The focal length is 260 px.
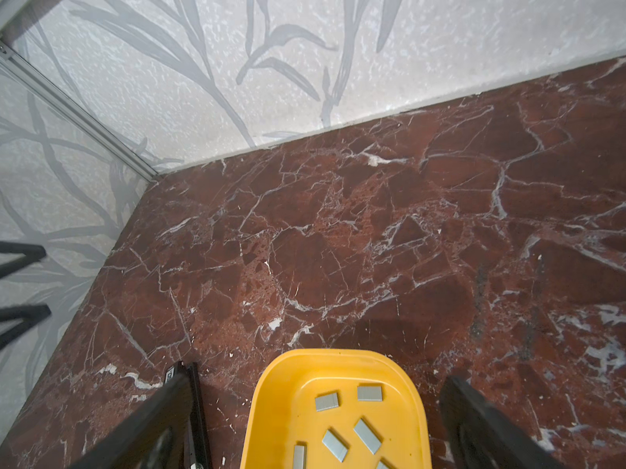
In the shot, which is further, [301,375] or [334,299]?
[334,299]

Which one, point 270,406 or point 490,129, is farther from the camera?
point 490,129

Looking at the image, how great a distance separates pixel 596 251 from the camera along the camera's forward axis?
0.266 m

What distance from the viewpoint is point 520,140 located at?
358 mm

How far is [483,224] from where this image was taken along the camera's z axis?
324mm

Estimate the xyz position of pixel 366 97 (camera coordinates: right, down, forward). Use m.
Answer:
(0.102, -0.248, 0.513)

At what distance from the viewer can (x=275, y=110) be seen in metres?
0.576

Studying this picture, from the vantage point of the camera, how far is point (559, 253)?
27.8cm

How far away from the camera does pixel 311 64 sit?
1.594 ft

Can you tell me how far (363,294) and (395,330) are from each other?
0.057 meters

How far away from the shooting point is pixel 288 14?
429 millimetres

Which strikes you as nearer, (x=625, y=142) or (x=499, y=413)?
(x=499, y=413)

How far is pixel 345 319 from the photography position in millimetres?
338

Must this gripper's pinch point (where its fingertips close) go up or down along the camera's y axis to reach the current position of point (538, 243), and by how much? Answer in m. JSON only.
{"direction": "up", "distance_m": 0.042}

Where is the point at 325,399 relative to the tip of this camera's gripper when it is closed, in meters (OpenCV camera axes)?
(0.015, 0.120, 0.199)

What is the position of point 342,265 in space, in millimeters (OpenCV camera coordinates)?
(41, 43, 377)

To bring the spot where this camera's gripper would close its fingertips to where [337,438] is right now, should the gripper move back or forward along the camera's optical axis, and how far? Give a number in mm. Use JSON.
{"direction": "forward", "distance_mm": 177}

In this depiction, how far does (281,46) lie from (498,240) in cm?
44.8

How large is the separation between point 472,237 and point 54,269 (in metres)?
0.868

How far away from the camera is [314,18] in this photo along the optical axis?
427mm

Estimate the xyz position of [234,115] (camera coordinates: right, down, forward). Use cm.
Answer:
(-18.0, -25.5, 60.7)

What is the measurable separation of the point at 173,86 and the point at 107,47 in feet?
0.411

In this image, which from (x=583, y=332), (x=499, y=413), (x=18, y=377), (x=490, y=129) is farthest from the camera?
(x=18, y=377)

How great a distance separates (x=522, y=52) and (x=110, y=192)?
96.1 centimetres

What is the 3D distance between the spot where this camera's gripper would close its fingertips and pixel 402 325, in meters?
0.241

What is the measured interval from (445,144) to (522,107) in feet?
0.358

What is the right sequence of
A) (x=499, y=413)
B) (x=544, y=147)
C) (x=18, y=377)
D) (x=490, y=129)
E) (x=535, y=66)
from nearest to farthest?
1. (x=499, y=413)
2. (x=544, y=147)
3. (x=490, y=129)
4. (x=535, y=66)
5. (x=18, y=377)
